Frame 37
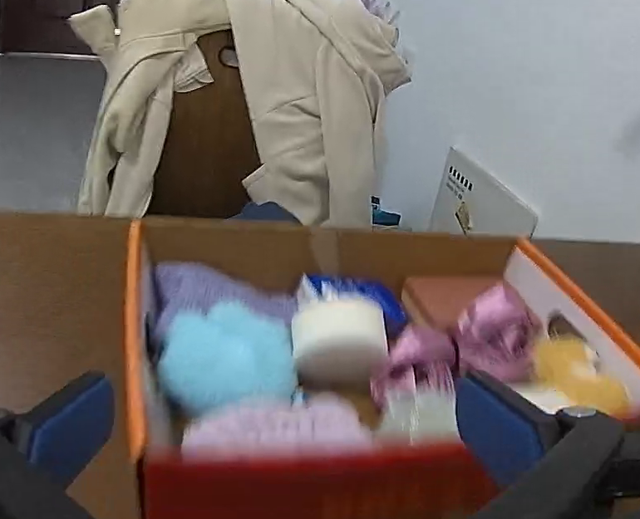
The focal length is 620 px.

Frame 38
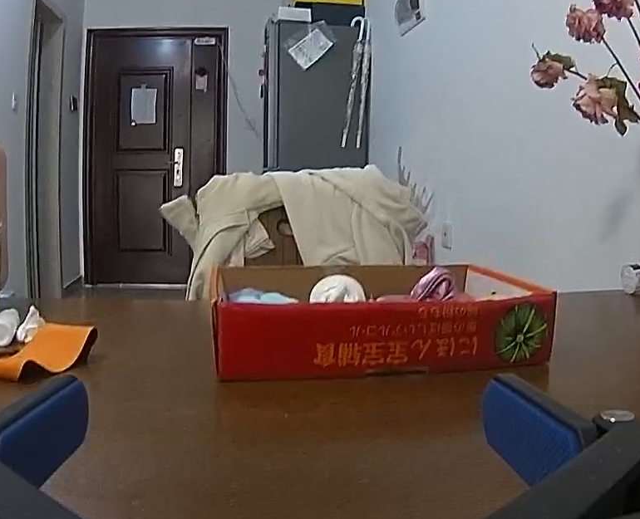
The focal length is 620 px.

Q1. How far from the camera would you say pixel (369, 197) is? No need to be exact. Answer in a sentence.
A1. The camera is separated from pixel (369, 197) by 56 inches.

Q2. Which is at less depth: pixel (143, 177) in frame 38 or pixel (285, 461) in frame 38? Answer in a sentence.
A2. Between pixel (143, 177) in frame 38 and pixel (285, 461) in frame 38, the one closer to the camera is pixel (285, 461) in frame 38.

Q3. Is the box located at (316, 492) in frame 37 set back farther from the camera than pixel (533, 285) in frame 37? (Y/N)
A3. N.

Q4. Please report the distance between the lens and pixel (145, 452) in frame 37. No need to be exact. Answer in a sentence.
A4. The picture puts pixel (145, 452) in frame 37 at a depth of 10 inches.

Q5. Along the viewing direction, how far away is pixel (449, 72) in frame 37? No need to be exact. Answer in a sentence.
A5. The camera sees pixel (449, 72) in frame 37 at a depth of 64 inches.

